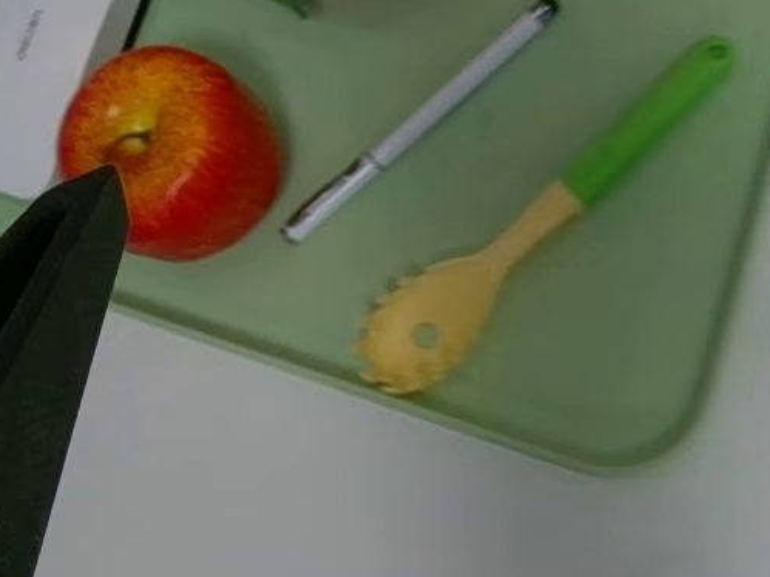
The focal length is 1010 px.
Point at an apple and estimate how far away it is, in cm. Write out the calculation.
Position in the image: (172, 148)
Edge pixels: (92, 72), (250, 230)
Span in the image = √((250 - 92)² + (230 - 72)²) = 223 px
Actual span ≈ 8.1 cm
Distance from the camera = focal length · actual span / span in the image = 1010 · 8.1 / 223 = 36.7 cm
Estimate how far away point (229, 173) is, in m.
0.36
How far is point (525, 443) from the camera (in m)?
0.36
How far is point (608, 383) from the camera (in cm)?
35.8
